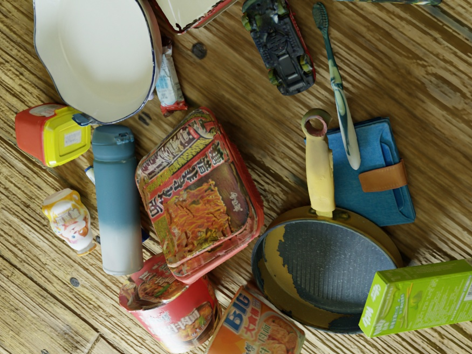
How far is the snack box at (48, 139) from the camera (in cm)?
72.0
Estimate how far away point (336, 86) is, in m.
0.547
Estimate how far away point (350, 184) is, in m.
0.579
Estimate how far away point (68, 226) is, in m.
0.772
